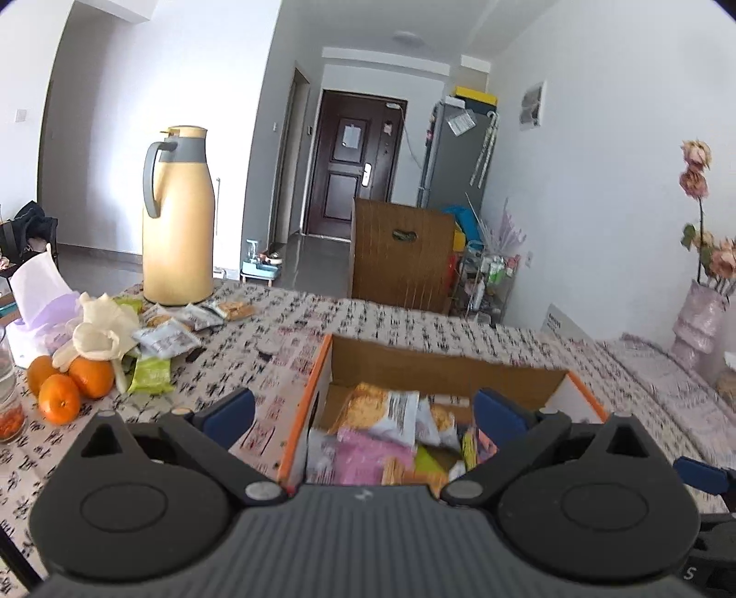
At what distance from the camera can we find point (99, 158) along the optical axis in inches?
92.36

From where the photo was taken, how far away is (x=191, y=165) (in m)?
0.490

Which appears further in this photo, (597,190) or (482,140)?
(482,140)

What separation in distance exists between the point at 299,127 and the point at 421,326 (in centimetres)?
380.6

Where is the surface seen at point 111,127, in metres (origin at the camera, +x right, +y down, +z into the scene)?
(-2.388, -1.686, 2.242)

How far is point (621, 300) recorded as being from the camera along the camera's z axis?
1032mm

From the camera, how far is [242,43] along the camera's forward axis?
80.36 inches

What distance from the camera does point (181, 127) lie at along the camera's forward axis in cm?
45.9

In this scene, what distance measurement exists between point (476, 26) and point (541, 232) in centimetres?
226.5

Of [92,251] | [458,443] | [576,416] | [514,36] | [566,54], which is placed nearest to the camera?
[458,443]

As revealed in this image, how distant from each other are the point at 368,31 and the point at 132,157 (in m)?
2.824

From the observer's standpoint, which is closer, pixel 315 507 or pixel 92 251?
pixel 315 507

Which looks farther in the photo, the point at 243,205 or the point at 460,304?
the point at 243,205

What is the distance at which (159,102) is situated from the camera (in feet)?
7.193

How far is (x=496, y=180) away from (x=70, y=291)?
9.543ft

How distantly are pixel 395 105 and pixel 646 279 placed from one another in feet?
13.955

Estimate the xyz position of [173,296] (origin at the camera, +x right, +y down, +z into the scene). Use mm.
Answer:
(-337, -19, 538)

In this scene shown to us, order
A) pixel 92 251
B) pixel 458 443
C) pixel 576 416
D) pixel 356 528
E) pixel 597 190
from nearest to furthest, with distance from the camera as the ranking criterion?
pixel 356 528
pixel 458 443
pixel 576 416
pixel 597 190
pixel 92 251

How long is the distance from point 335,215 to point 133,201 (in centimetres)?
279.6

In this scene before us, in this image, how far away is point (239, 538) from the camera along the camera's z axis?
0.144 ft

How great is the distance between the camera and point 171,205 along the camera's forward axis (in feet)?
1.592

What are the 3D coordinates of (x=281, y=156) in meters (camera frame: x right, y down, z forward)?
(-0.891, -1.614, 3.369)

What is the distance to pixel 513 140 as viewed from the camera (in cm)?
226.0
